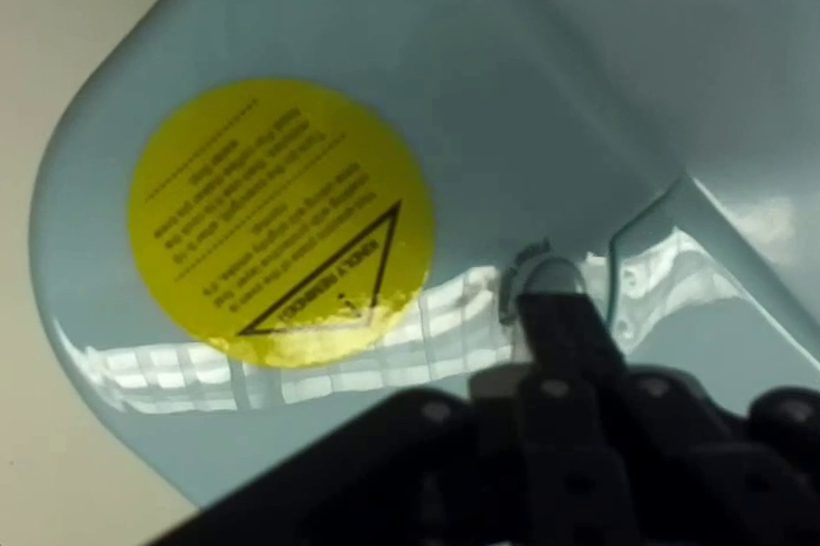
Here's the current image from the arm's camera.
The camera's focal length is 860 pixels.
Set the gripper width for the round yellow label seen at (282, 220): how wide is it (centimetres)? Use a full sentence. The width across the round yellow label seen at (282, 220) works out to 6 centimetres.
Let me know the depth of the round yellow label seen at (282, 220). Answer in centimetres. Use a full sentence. In this image, the depth of the round yellow label seen at (282, 220) is roughly 18 centimetres.
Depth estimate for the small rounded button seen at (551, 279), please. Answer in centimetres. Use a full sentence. The z-distance from the camera to the small rounded button seen at (551, 279) is 18 centimetres.
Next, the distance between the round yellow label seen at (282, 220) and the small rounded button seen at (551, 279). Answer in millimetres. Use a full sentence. As the crow flies, the round yellow label seen at (282, 220) to the small rounded button seen at (551, 279) is 57 millimetres.
